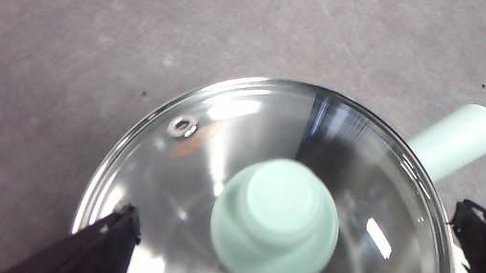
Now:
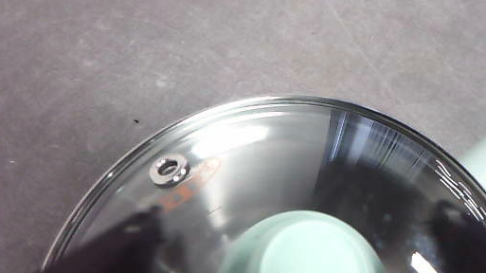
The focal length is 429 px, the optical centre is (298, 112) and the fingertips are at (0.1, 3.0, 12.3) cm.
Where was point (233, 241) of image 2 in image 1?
[227, 183]
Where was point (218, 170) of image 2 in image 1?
[219, 130]
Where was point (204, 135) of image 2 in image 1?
[211, 103]
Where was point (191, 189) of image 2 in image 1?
[198, 142]
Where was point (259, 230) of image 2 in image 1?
[248, 170]
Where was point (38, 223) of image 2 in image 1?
[55, 174]
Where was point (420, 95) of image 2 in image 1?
[393, 89]
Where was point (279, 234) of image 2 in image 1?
[263, 169]
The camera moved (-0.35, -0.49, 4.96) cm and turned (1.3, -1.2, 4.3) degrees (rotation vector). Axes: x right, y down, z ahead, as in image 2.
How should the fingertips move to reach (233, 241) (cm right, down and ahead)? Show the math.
Match in image 1: (227, 183)
Lens distortion: small
Without the rotation = (227, 183) rotated by (-1.3, 1.2, -4.3) degrees = (242, 198)
Shift in y = 198 − 241 = -43 px
Pixels from centre = 198 − 112 = 86 px
Depth = (focal length × move down − pixels from centre × move ahead) / shift = (429 × (-0.49) − 86 × 4.96) / (-43) = (-210.21 − 426.56) / (-43) = -636.77 / (-43) = 14.8 cm
Right of the camera = (x − centre x) × depth / focal length = (233 − 298) × 14.8 / 429 = -2.2 cm
Down from the camera = (y − centre y) × depth / focal length = (241 − 112) × 14.8 / 429 = 4.5 cm
From the fingertips = (right, down, depth) − fingertips = (-2.2, 4.5, 14.8) − (0.1, 3.0, 12.3) = (-2.3, 1.5, 2.5) cm
Between the fingers? no
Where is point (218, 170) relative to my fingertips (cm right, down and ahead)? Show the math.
Match in image 1: (219, 130)
Lens distortion: small
Without the rotation = (219, 130) rotated by (-1.3, 1.2, -4.3) degrees = (230, 145)
Shift in y = 145 − 170 = -25 px
Pixels from centre = 145 − 112 = 33 px
Depth = (focal length × move down − pixels from centre × move ahead) / shift = (429 × (-0.49) − 33 × 4.96) / (-25) = (-210.21 − 163.68) / (-25) = -373.89 / (-25) = 15.0 cm
Right of the camera = (x − centre x) × depth / focal length = (218 − 298) × 15.0 / 429 = -2.8 cm
Down from the camera = (y − centre y) × depth / focal length = (170 − 112) × 15.0 / 429 = 2.0 cm
From the fingertips = (right, down, depth) − fingertips = (-2.8, 2.0, 15.0) − (0.1, 3.0, 12.3) = (-2.9, -1.0, 2.7) cm
Between the fingers? no
